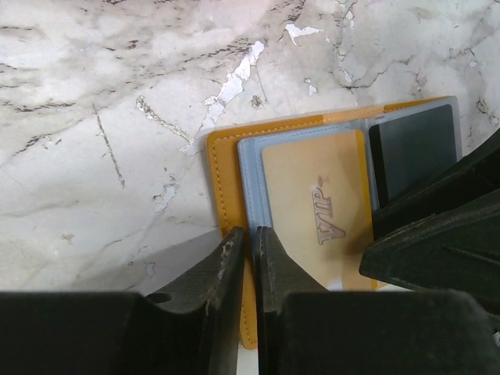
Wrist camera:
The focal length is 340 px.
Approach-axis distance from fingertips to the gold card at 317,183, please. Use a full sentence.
Projected onto the approach axis, the distance from the fingertips to the gold card at 317,183 comes to 0.025 m.

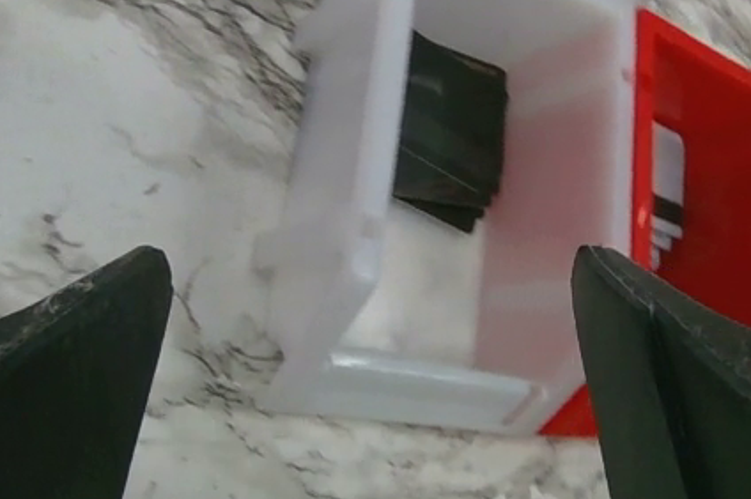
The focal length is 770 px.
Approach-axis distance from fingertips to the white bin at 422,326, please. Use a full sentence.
Projected onto the approach axis, the distance from the fingertips to the white bin at 422,326 comes to 0.078 m.

